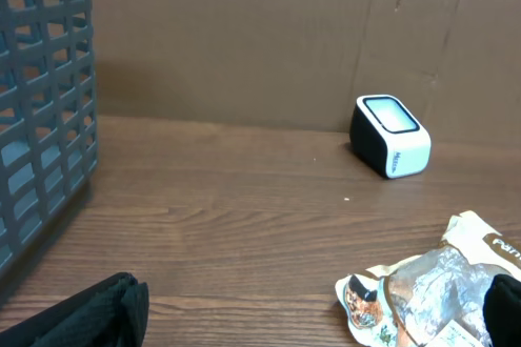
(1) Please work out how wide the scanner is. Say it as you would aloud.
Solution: twelve centimetres
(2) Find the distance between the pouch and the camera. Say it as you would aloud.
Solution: twenty-eight centimetres
